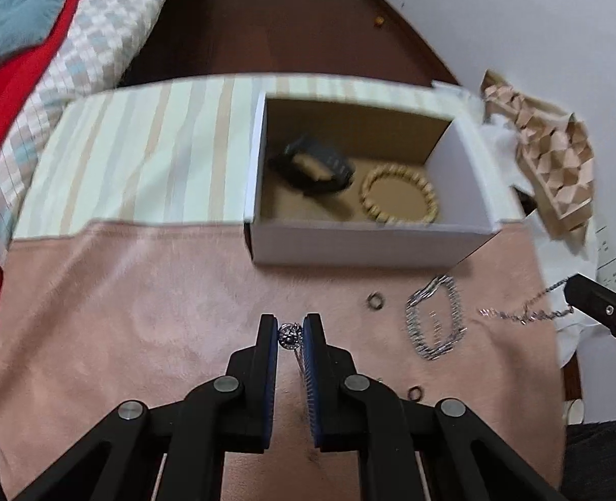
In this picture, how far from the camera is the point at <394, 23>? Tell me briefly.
Maybe 1364 mm.
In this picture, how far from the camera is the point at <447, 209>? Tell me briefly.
Maybe 271 mm.
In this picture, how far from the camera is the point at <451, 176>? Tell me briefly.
Maybe 264 mm.
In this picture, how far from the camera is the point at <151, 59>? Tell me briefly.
Maybe 1007 mm.
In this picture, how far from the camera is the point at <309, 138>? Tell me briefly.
Maybe 238 mm.
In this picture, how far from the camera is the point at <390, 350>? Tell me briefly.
Maybe 229 mm.
